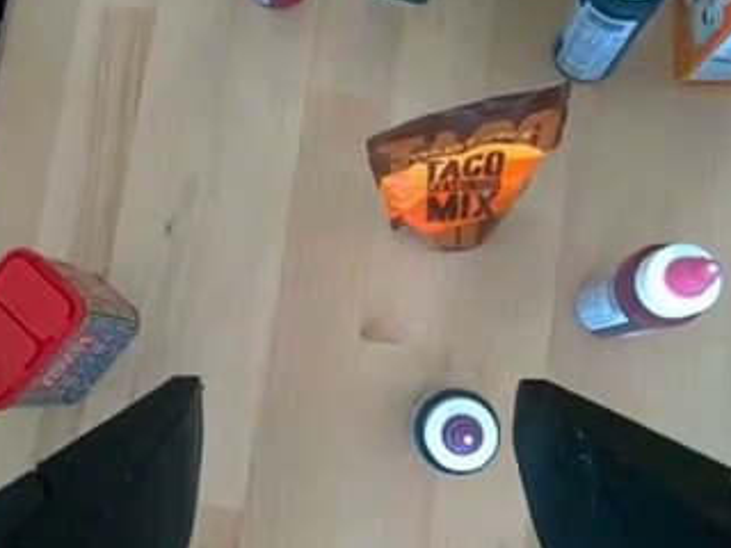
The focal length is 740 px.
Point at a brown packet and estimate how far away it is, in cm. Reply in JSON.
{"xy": [453, 160], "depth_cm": 30.9}
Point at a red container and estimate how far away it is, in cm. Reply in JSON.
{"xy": [37, 332], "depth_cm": 32.3}
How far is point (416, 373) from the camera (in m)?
0.38
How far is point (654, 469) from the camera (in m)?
0.07
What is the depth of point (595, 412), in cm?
9.1
